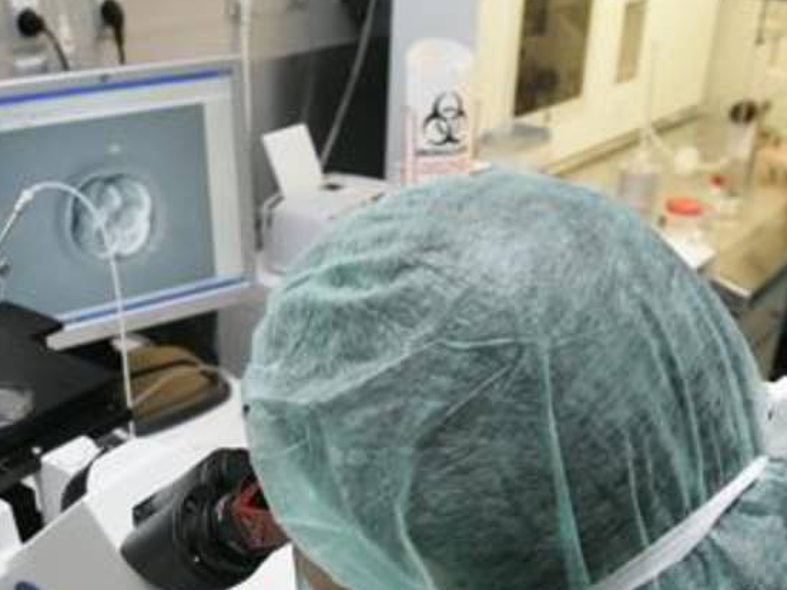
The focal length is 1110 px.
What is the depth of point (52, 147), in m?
1.188
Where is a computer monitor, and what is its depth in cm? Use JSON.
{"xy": [120, 170], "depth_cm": 124.5}
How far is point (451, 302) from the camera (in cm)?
59.0
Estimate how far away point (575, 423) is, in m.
0.581
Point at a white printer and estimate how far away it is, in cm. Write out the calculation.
Pixel: (305, 197)
Opposite edges: (283, 272), (310, 131)
Size in the image = sqrt((310 - 283)^2 + (272 - 131)^2) = 144 px
Actual size ≈ 19.4 cm
Depth = focal length * actual size / size in the image = 1110 * 19.4 / 144 = 149.5 cm
